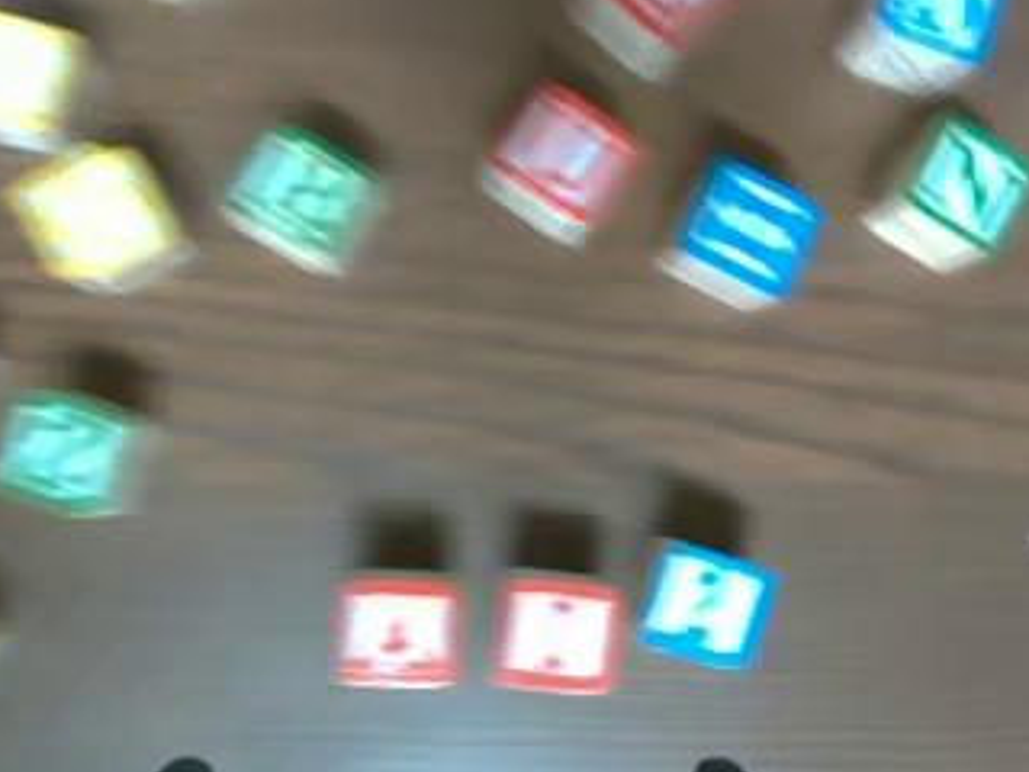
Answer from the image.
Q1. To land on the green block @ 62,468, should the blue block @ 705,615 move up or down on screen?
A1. Up.

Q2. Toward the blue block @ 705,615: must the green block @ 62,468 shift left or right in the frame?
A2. Right.

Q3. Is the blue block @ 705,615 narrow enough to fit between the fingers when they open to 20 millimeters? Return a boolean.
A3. False

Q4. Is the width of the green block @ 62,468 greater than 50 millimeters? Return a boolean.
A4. False

